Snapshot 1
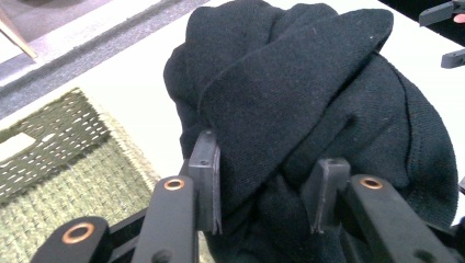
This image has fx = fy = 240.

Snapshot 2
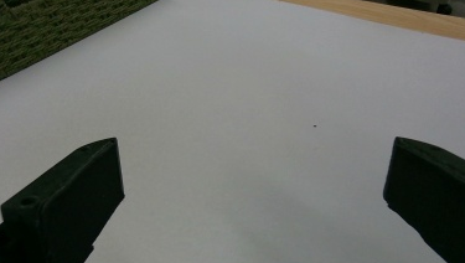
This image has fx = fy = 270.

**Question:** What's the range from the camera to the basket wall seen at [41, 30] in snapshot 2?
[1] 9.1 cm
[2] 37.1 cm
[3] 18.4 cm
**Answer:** 2

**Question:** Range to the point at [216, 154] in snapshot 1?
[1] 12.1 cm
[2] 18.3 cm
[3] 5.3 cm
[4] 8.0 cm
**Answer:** 4

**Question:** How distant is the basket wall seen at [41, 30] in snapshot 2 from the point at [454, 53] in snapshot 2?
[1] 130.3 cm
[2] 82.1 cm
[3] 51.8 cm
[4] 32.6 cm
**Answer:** 3

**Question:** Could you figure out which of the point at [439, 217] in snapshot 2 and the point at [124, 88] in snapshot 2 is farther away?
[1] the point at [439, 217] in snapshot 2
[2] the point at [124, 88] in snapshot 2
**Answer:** 2

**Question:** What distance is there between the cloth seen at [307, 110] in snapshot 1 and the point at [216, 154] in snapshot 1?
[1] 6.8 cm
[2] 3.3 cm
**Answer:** 2

